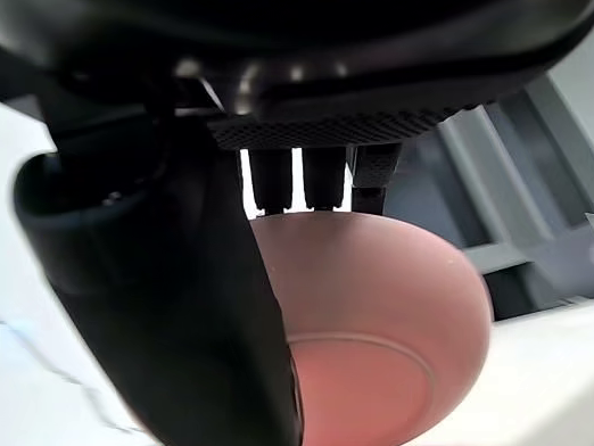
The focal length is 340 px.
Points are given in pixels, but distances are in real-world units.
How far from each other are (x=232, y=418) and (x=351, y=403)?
0.234 ft

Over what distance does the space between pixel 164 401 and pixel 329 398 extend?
7.5 centimetres

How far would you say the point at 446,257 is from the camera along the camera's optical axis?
0.397 feet

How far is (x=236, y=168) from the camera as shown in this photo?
0.067 meters

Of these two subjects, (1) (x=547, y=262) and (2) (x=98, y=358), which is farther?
(1) (x=547, y=262)

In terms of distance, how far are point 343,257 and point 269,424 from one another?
0.054m

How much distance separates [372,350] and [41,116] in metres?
0.104

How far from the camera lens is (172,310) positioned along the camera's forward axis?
5.8 cm

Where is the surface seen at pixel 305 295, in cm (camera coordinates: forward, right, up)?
(10.7, 0.3, -2.3)

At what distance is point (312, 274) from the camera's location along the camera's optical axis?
109 millimetres

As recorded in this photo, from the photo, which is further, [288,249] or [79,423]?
[79,423]

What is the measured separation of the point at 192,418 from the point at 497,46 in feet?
0.272

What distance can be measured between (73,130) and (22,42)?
0.012m

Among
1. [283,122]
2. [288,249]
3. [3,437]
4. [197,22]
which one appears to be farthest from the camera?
[3,437]

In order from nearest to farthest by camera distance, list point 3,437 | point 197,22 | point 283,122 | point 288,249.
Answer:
point 197,22 < point 283,122 < point 288,249 < point 3,437

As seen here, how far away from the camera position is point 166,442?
0.071m

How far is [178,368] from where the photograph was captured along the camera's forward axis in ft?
0.203

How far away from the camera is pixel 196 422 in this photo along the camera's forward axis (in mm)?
68

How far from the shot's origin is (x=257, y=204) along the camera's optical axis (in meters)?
0.128

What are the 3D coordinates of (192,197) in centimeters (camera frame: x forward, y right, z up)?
(5.7, -1.7, 0.4)

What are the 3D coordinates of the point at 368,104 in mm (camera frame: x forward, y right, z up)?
(59, 12, 20)

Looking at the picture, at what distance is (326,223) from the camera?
11.4cm
